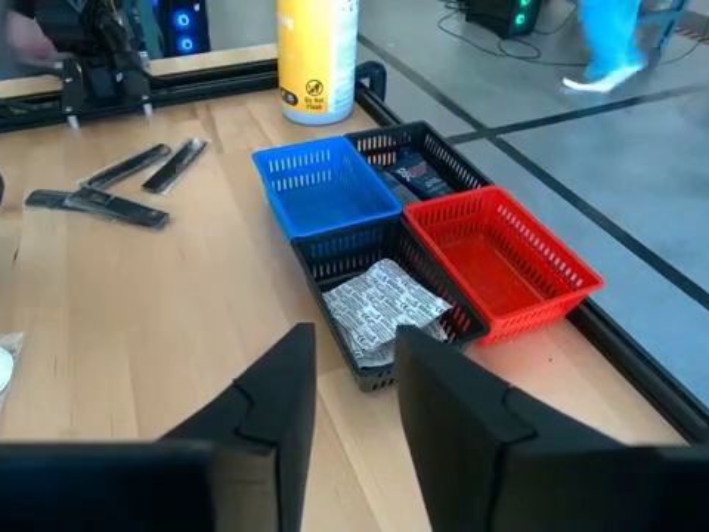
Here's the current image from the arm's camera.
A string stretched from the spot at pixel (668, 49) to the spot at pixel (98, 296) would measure 152.7 inches.
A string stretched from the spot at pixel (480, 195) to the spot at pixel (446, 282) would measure 5.1 inches.
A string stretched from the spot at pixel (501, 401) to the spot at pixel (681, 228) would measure 86.8 inches.
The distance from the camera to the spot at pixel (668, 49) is 127.8 inches.
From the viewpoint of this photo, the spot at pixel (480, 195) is 19.6 inches away.
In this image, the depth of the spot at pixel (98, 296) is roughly 17.2 inches.
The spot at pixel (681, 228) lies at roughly 75.1 inches from the camera.
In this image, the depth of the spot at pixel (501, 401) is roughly 2.8 inches.
